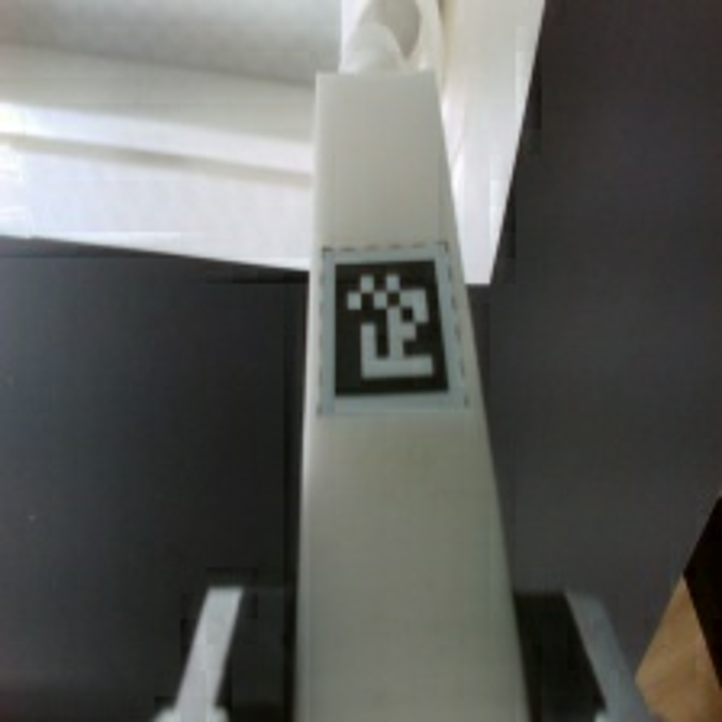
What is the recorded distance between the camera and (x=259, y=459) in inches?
10.83

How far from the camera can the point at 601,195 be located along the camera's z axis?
0.220 metres

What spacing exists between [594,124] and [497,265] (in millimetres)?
51

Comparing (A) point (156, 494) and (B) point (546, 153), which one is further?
(A) point (156, 494)

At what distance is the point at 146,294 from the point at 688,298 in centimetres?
25.3

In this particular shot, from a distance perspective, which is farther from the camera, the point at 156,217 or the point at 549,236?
the point at 549,236

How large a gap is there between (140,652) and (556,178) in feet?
0.999

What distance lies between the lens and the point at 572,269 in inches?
9.19

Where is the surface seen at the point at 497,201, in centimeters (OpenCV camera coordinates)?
(4.8, -3.2, 18.7)

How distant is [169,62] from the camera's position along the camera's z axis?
19.0 cm

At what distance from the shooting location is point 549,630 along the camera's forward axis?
80 mm

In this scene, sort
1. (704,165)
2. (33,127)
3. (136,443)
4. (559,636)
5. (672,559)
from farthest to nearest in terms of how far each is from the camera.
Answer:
1. (672,559)
2. (136,443)
3. (704,165)
4. (33,127)
5. (559,636)

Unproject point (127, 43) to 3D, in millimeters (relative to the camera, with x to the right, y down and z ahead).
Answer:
(-87, -64, 187)

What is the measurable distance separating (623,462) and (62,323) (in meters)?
0.290

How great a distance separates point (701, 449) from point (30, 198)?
12.78 inches

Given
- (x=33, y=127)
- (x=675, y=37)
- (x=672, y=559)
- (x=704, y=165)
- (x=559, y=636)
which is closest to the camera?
(x=559, y=636)

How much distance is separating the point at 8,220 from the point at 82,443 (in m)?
0.100

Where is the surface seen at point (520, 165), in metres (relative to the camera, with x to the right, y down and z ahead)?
(0.065, -0.045, 0.214)

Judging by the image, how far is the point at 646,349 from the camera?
0.830 feet

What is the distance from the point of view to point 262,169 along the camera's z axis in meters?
0.180

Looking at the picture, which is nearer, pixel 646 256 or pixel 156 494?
pixel 646 256

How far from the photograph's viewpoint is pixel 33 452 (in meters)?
0.269

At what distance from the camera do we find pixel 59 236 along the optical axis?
0.188m
